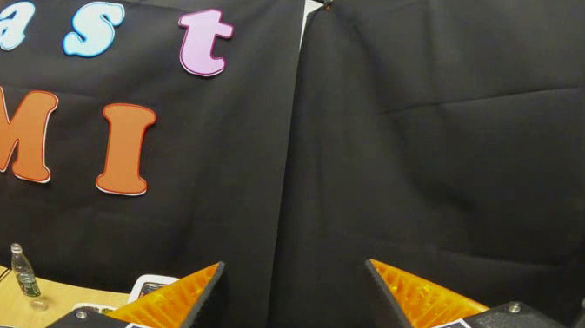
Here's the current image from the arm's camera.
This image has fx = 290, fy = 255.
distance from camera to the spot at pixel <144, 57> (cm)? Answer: 67.7
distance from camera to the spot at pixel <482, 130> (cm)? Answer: 45.1
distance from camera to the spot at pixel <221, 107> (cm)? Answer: 82.4
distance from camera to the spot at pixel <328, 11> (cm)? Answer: 94.0
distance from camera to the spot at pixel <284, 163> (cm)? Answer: 89.9
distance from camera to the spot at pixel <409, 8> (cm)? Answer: 61.3
